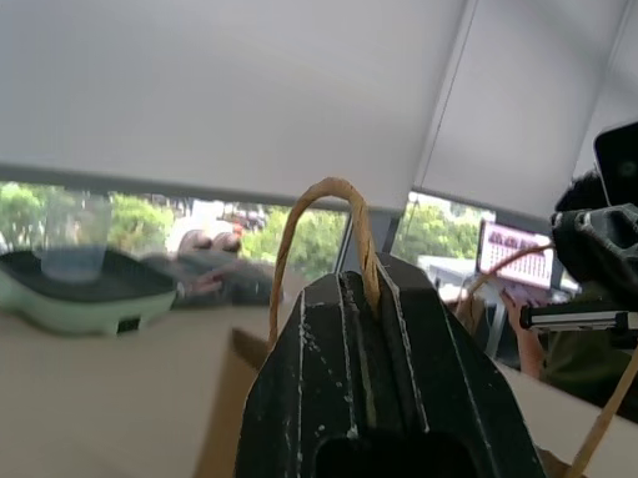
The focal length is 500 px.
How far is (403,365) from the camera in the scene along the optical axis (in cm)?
6.2

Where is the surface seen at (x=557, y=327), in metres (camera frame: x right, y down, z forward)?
(0.102, 0.038, 0.213)

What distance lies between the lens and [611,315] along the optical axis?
188 mm

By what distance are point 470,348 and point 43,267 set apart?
57.8 centimetres

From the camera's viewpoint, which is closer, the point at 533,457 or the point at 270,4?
the point at 533,457

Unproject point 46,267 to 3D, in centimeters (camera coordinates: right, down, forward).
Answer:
(-30.1, 3.2, 54.2)

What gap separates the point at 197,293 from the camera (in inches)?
24.78

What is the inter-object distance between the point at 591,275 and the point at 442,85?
4.766 ft

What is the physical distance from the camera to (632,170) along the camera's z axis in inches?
8.50

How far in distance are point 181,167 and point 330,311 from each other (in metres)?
0.885

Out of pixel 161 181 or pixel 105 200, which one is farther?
pixel 161 181

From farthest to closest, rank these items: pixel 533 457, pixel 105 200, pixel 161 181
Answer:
pixel 161 181
pixel 105 200
pixel 533 457

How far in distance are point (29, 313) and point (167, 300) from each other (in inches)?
5.59

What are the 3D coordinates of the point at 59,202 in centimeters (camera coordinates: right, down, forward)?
(-28.0, -3.9, 53.0)

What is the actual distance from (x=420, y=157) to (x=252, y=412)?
5.020 ft

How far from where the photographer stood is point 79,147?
29.99 inches

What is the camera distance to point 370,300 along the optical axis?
76 mm

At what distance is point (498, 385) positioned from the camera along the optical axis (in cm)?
6.2

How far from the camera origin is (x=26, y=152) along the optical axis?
2.333 feet

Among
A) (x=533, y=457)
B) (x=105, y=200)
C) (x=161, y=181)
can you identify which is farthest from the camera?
(x=161, y=181)

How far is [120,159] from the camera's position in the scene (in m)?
0.818

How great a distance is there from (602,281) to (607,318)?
0.083ft

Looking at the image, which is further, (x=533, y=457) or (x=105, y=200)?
(x=105, y=200)
